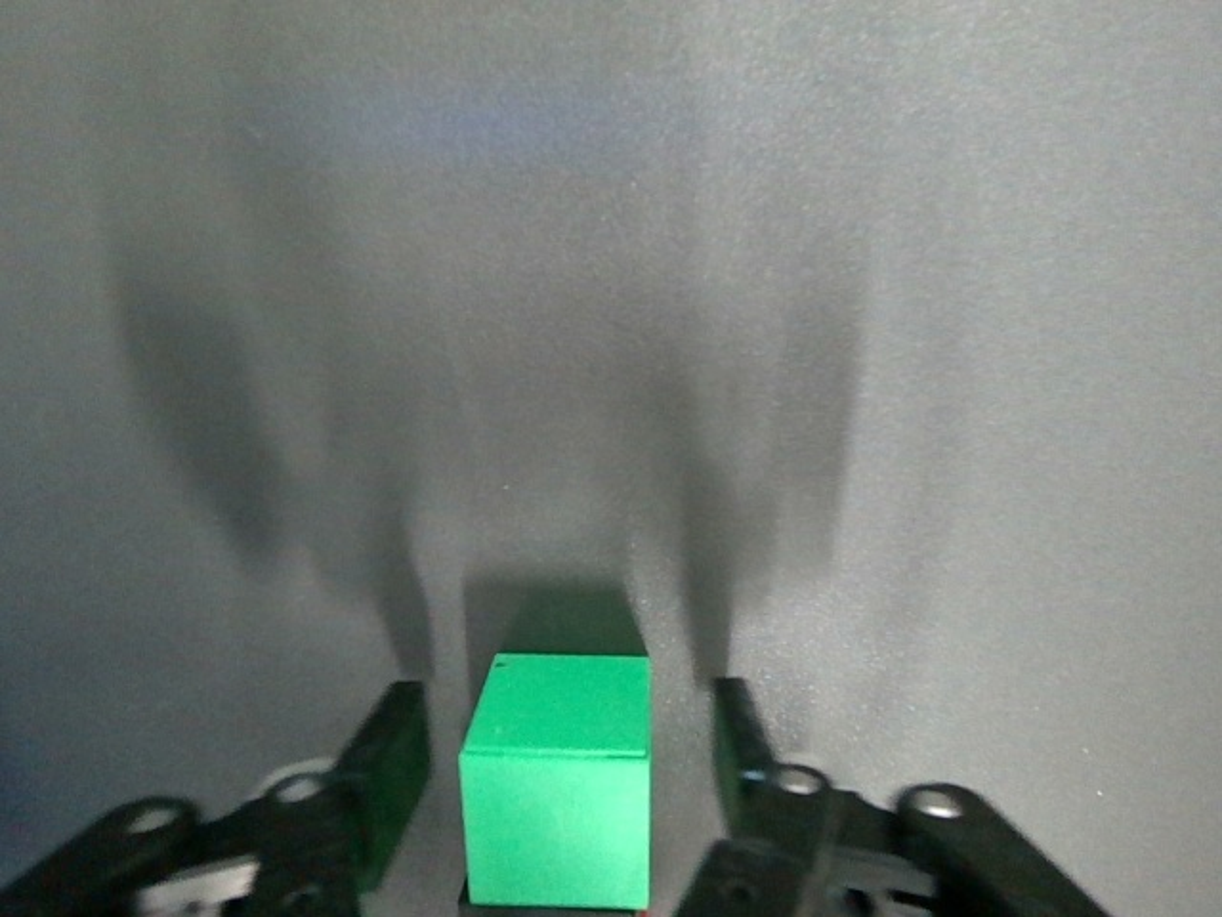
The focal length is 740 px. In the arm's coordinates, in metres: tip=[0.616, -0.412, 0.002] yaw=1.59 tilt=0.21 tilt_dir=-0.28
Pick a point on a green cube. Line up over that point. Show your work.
Green cube: at (554, 763)
Going straight down, the gripper lands at: (570, 746)
Error right in the image ≈ 0.001 m
Error up in the image ≈ 0.019 m (as if seen from straight overhead; perspective puts the point's pixel below the landing spot)
Image right, in the arm's axes = (cos(yaw), sin(yaw)) = (cos(1.59), sin(1.59)) = (-0.019, 1.000)
Image up, in the arm's axes = (-sin(yaw), cos(yaw)) = (-1.000, -0.019)
Move = error right * image right + error up * image up = 0.001 * (-0.019, 1.000) + 0.019 * (-1.000, -0.019) = (-0.019, 0.001) m
Target = tip + move = (0.616, -0.412) + (-0.019, 0.001) = (0.597, -0.411) m
Distance to move = sqrt((-0.019)^2 + 0.001^2) = 0.019 m
Lined up before moving (within 0.02 m)? 0.019 < 0.02, so yes
